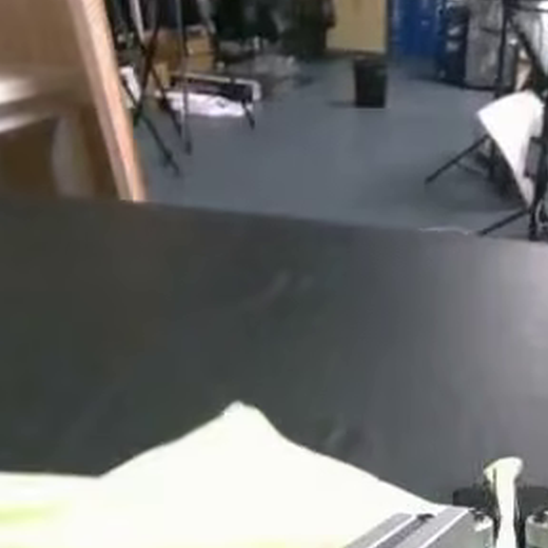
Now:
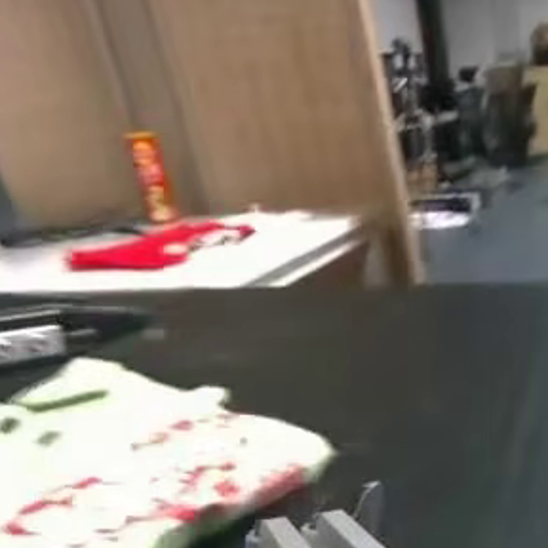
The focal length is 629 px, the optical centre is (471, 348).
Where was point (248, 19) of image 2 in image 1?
out of view
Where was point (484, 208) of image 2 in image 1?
[264, 100]
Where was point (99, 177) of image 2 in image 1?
out of view
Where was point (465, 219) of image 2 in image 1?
[242, 110]
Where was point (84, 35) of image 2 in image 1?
out of view
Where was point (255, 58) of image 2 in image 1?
out of view
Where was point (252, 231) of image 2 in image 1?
out of view
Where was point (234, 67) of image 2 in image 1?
out of view
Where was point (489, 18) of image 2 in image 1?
out of view
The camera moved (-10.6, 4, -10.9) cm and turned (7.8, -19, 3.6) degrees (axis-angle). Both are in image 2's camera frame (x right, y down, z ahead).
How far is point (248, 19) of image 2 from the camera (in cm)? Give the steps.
Same point in image 1: out of view, so can't triangulate
Depth by eye ≈ 144.3 cm
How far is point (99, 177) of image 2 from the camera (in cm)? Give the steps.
Same point in image 1: out of view, so can't triangulate
Depth by eye ≈ 188.1 cm
